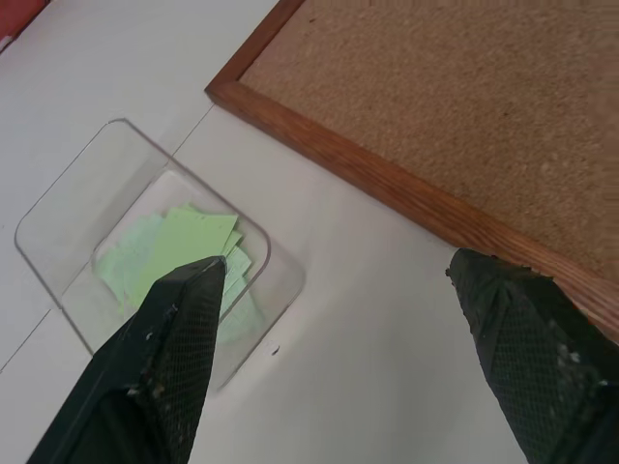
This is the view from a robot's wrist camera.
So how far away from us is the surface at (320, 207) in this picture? Approximately 9.5 inches
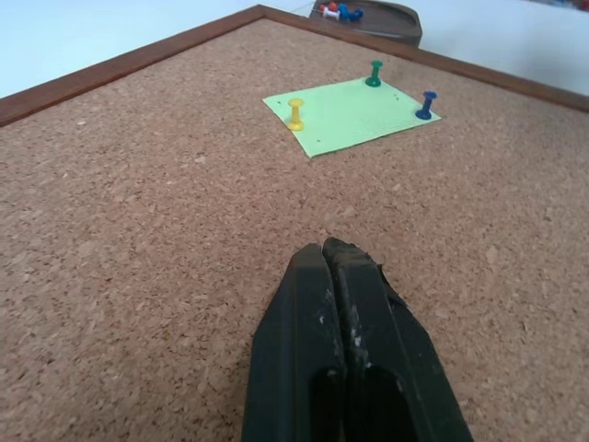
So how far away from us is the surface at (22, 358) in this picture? Approximately 3.3 inches
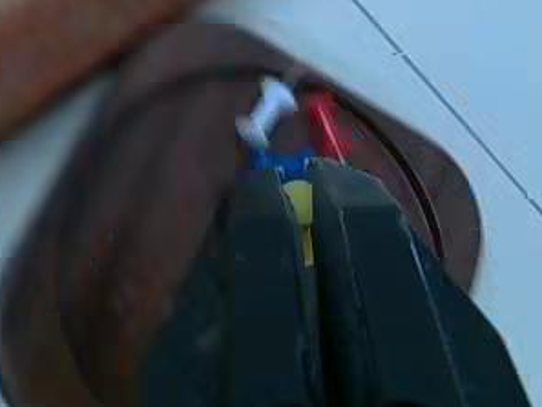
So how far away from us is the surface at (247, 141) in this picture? Approximately 5.8 inches
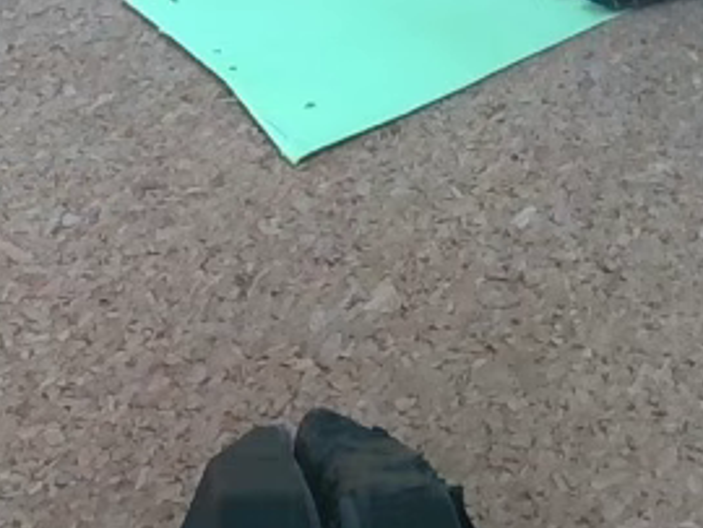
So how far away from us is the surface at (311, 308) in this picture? Approximately 4.8 inches
